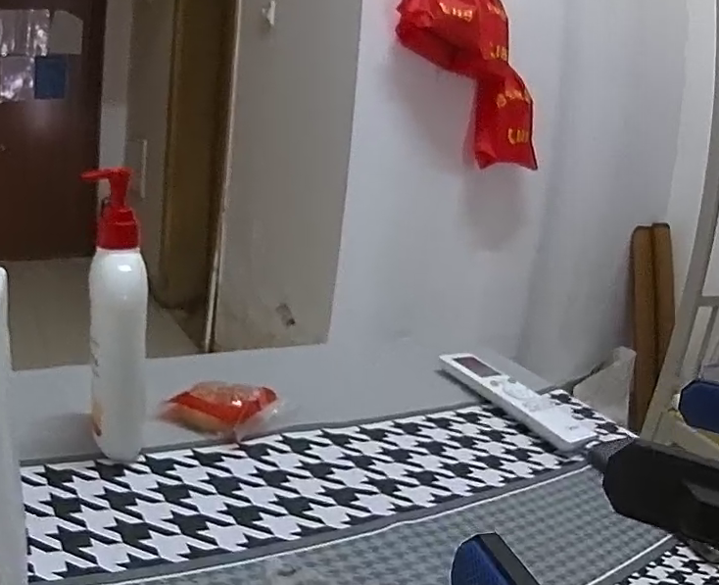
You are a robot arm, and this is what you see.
the spot at pixel (514, 433) range from camera ... 0.53 m
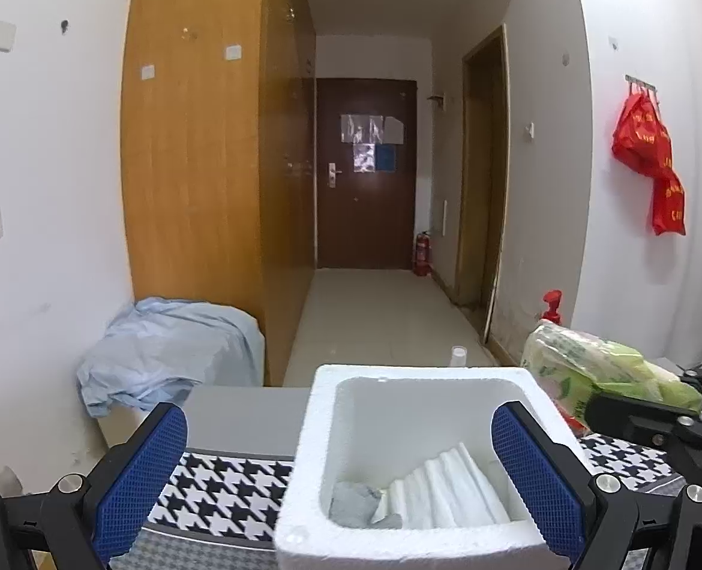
the spot at pixel (460, 198) range from camera ... 2.81 m
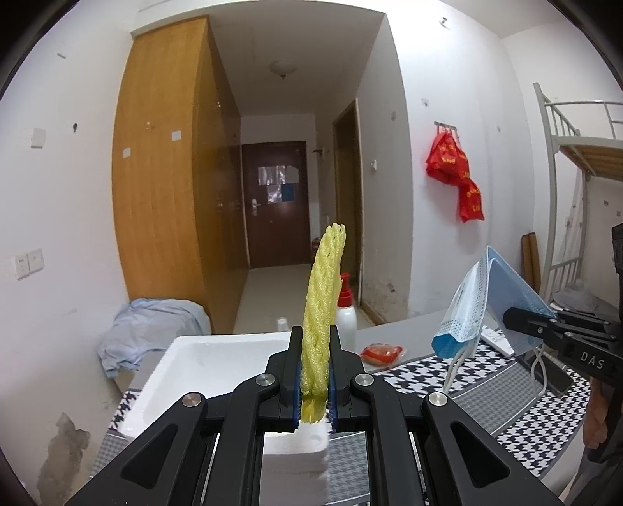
the spot at pixel (284, 216) range from camera ... 3.75 m
